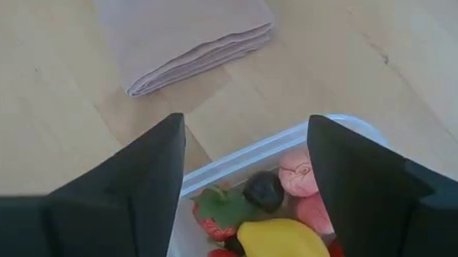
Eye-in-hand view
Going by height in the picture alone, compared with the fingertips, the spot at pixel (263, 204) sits lower.
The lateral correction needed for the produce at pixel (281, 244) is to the right.
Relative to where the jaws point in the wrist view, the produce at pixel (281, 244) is 9.2 centimeters down.
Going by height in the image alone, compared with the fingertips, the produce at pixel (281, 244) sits lower.
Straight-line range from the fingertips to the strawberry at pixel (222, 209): 10.7 centimeters.
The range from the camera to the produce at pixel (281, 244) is 18.5 centimeters.
